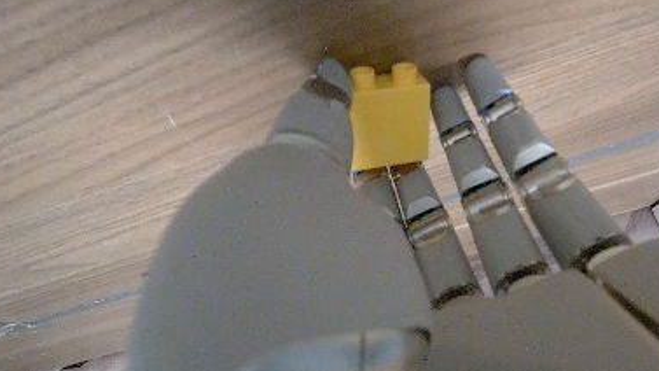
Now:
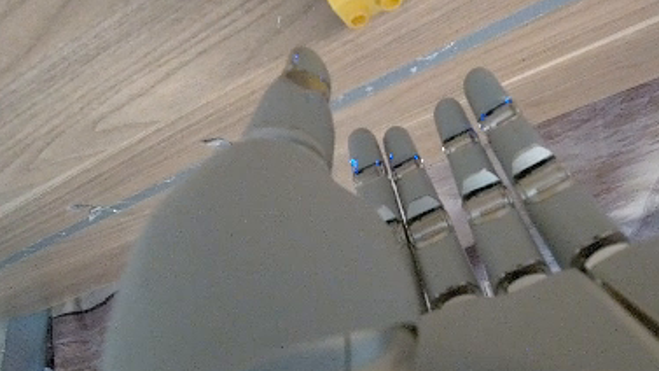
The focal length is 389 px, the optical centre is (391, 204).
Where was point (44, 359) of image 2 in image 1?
out of view
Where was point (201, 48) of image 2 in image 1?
[155, 217]
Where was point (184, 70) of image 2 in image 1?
[133, 231]
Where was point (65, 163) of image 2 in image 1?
out of view
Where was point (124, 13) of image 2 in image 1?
[83, 199]
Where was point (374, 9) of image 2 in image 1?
hidden
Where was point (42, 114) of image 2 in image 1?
out of view
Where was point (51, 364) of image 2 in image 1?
out of view
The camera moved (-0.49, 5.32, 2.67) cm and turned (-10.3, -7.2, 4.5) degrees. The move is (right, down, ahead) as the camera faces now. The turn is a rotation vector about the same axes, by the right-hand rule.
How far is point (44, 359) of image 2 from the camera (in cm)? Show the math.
Match in image 1: out of view, so can't triangulate
Estimated depth ~ 79.6 cm
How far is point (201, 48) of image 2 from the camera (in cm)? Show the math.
Match in image 1: (155, 217)
Lens distortion: small, but non-square pixels can throw off triangulation
Estimated depth ~ 21.3 cm
